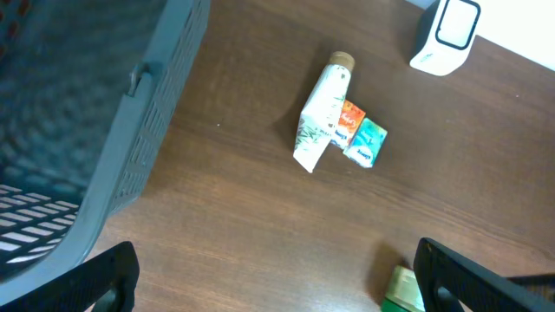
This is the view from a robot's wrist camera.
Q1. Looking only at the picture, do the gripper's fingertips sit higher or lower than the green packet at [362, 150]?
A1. lower

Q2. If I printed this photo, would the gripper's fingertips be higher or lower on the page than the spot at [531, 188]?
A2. lower

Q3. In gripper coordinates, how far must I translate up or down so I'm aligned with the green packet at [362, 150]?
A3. down: 13.3 cm

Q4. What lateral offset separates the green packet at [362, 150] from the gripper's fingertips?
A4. right: 14.6 cm

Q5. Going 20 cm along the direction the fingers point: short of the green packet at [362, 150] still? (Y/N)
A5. Y

